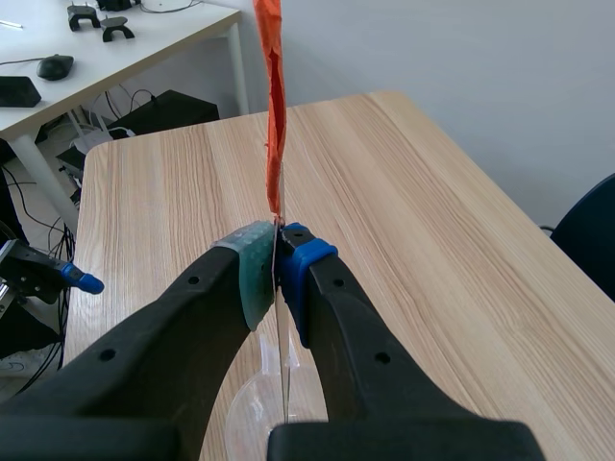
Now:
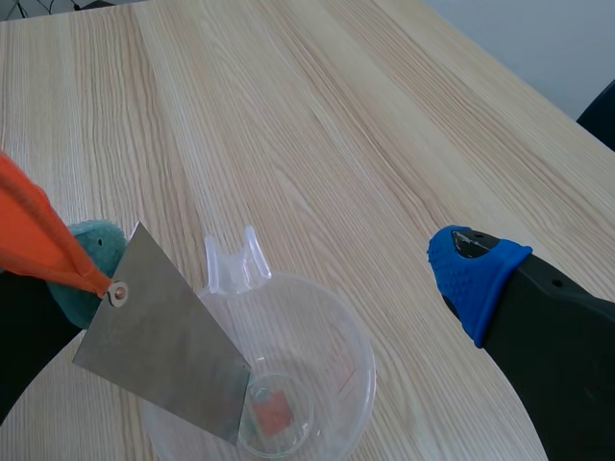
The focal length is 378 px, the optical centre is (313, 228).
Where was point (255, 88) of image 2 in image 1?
[294, 200]
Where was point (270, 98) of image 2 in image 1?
[305, 209]
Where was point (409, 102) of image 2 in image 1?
[412, 214]
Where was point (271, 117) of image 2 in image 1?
[305, 226]
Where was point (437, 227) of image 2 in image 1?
[423, 322]
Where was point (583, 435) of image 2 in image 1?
on the gripper
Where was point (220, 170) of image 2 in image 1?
hidden
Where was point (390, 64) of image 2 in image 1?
[399, 180]
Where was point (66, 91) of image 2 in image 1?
[158, 199]
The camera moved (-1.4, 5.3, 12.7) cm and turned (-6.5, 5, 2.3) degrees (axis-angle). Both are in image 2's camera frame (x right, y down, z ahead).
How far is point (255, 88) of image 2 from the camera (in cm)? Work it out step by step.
In image 1: (294, 200)
Lens distortion: small
Corrected for the turn = (294, 200) rotated by (6.5, -5, -2.3) degrees = (258, 157)
Disparity in y = 157 - 88 = 69 px
Pixels from centre = 157 - 228 = -71 px
Depth = (focal length * move down - pixels from centre * move ahead) / disparity = (378 * 5.3 - (-71) * 12.7) / 69 = (2003.4 - (-901.7)) / 69 = 2905.1 / 69 = 42.1 cm
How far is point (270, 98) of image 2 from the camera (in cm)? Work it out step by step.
In image 1: (305, 209)
Lens distortion: small
Corrected for the turn = (305, 209) rotated by (6.5, -5, -2.3) degrees = (270, 166)
Disparity in y = 166 - 98 = 68 px
Pixels from centre = 166 - 228 = -62 px
Depth = (focal length * move down - pixels from centre * move ahead) / disparity = (378 * 5.3 - (-62) * 12.7) / 68 = (2003.4 - (-787.4)) / 68 = 2790.8 / 68 = 41.0 cm
